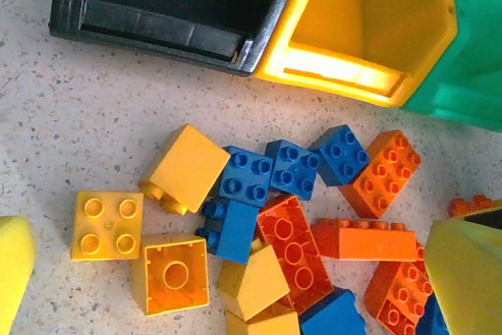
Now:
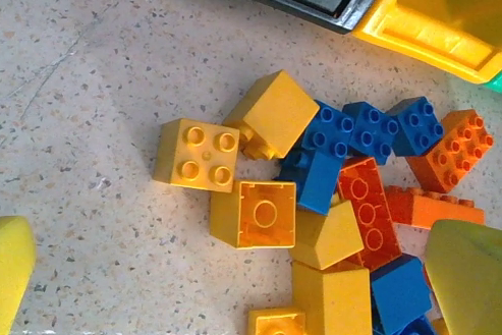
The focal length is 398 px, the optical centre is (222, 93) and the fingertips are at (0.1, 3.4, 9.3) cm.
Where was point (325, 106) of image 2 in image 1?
[240, 151]
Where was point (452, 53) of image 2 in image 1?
[361, 83]
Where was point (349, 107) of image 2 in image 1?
[271, 145]
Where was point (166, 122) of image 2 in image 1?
[77, 189]
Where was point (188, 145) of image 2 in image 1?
[87, 217]
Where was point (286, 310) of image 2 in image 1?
out of view
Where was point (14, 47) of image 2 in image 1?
out of view
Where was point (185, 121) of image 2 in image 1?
[83, 193]
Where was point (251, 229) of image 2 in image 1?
[161, 293]
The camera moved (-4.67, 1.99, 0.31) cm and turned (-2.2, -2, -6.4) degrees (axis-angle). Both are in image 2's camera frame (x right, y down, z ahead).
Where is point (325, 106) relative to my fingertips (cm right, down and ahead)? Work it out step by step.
Match in image 1: (240, 151)
Lens distortion: small
With the camera's turn undone = (240, 151) rotated by (2.2, 2, 6.4) degrees = (248, 138)
Disparity in x = 248 - 325 = -77 px
Pixels from centre = 248 - 222 = 26 px
Depth = (focal length * move right - pixels from centre * move ahead) / disparity = (398 * (-4.67) - 26 * 0.31) / (-77) = (-1858.66 - 8.06) / (-77) = -1866.72 / (-77) = 24.2 cm
Right of the camera = (x - centre x) * depth / focal length = (325 - 222) * 24.2 / 398 = 6.3 cm
Down from the camera = (y - centre y) * depth / focal length = (106 - 93) * 24.2 / 398 = 0.8 cm
Offset = (right, down, depth) - fingertips = (6.3, 0.8, 24.2) - (0.1, 3.4, 9.3) = (6.2, -2.6, 14.9) cm
If I closed now, would that point be between the fingertips? no
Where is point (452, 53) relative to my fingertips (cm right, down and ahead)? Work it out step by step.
Match in image 1: (361, 83)
Lens distortion: small
With the camera's turn undone = (361, 83) rotated by (2.2, 2, 6.4) degrees = (378, 84)
Disparity in x = 378 - 452 = -74 px
Pixels from centre = 378 - 222 = 156 px
Depth = (focal length * move right - pixels from centre * move ahead) / disparity = (398 * (-4.67) - 156 * 0.31) / (-74) = (-1858.66 - 48.36) / (-74) = -1907.02 / (-74) = 25.8 cm
Right of the camera ~ 15.1 cm
Down from the camera ~ -2.6 cm
Offset = (right, down, depth) - fingertips = (15.1, -2.6, 25.8) - (0.1, 3.4, 9.3) = (15.0, -6.0, 16.5) cm
If I closed now, would that point be between the fingertips? no
